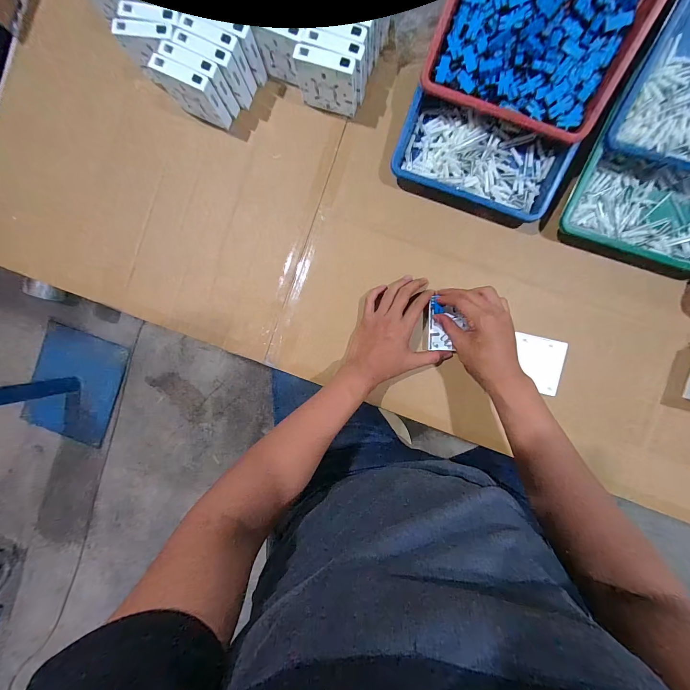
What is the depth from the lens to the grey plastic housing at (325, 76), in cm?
45.6
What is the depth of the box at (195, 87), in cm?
46.9
